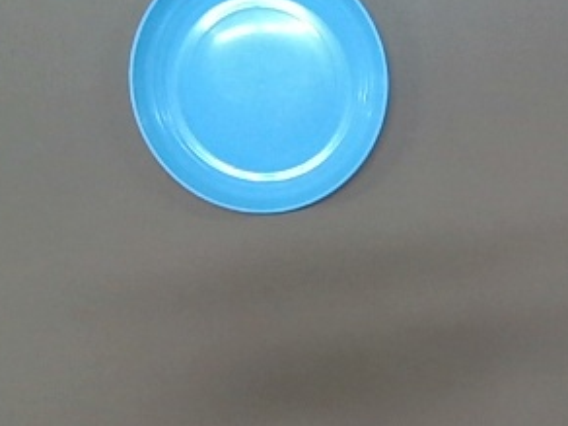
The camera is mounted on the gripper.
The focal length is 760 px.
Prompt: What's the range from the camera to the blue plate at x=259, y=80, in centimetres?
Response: 61

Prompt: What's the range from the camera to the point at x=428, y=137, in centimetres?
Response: 61

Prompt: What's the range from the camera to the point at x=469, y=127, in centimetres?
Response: 61

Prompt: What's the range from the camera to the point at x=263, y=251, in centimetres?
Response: 64

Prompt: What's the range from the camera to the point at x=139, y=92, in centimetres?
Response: 60

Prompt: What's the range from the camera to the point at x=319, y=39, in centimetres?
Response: 60

